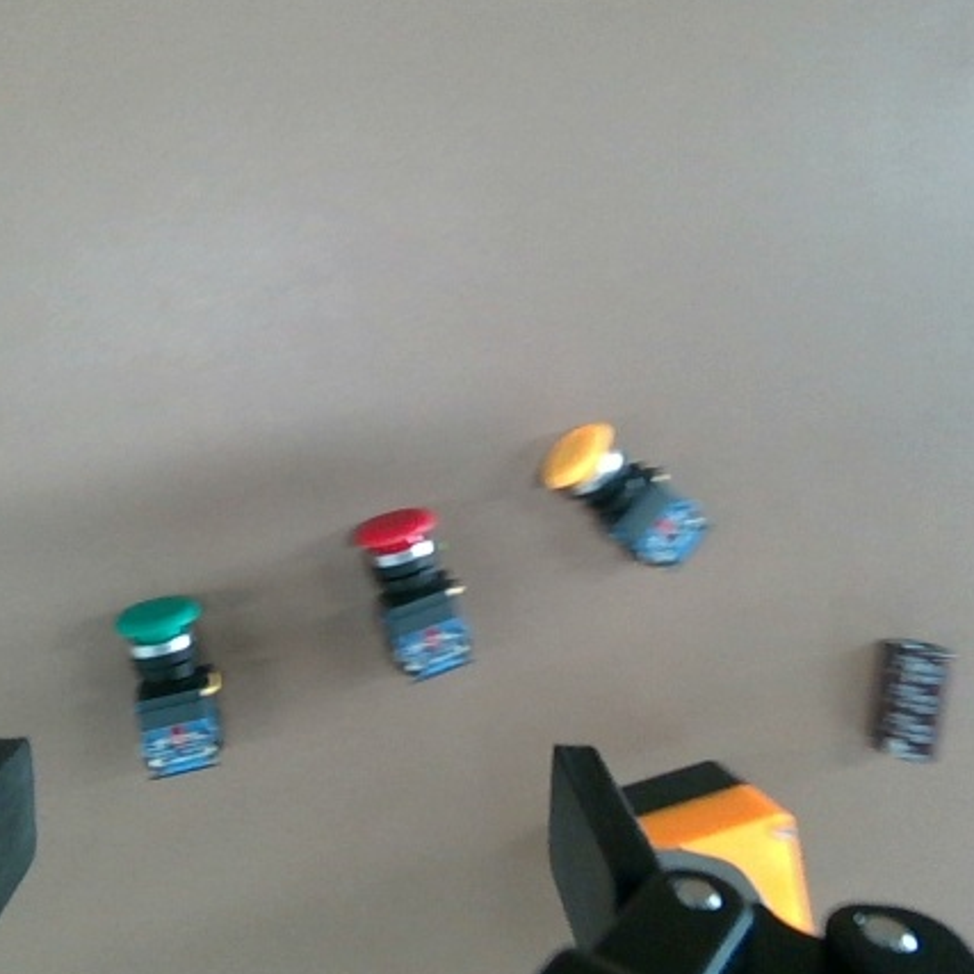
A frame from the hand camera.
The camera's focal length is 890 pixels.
Question: Based on this wrist cam shot, is the green button seen at x=149, y=623 left of where the TCP is now? Answer yes or no.
Answer: yes

